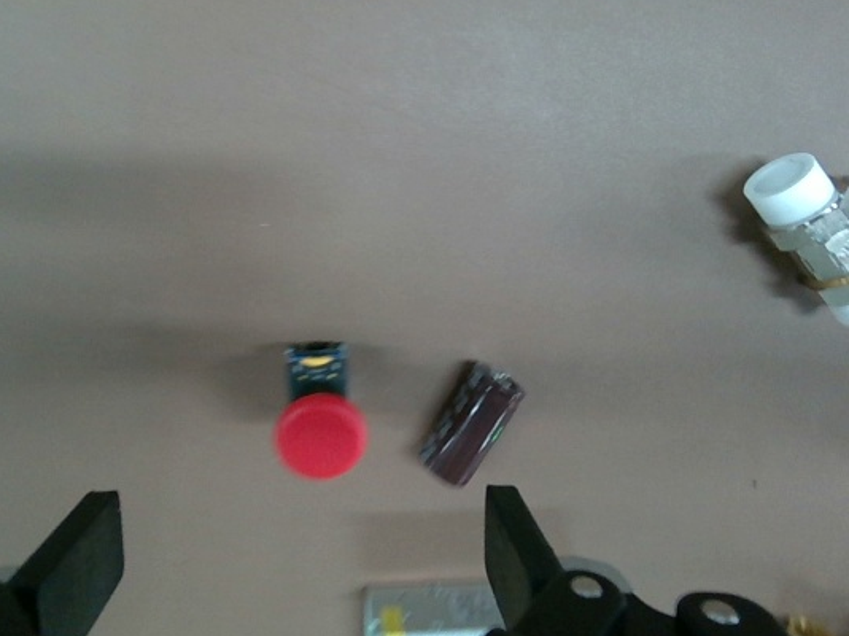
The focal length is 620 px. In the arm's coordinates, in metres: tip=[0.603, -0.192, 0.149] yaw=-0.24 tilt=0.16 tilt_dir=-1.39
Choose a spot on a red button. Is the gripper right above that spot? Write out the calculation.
Red button: at (320, 436)
Going straight down, the gripper lands at: (304, 317)
Offset right in the picture ~ 0.005 m
Offset up in the picture ~ -0.028 m
Picture right, in the arm's axes = (cos(yaw), sin(yaw)) = (cos(-0.24), sin(-0.24)) = (0.971, -0.238)
Picture up, in the arm's axes = (-sin(yaw), cos(yaw)) = (0.238, 0.971)
Move = offset right * picture right + offset up * picture up = 0.005 * (0.971, -0.238) + (-0.028) * (0.238, 0.971) = (-0.002, -0.028) m
Goal = tip + move = (0.603, -0.192) + (-0.002, -0.028) = (0.601, -0.220) m
Length of the move = sqrt((-0.002)**2 + (-0.028)**2) = 0.028 m
Lined up (within 0.02 m)? 0.028 >= 0.02, so no
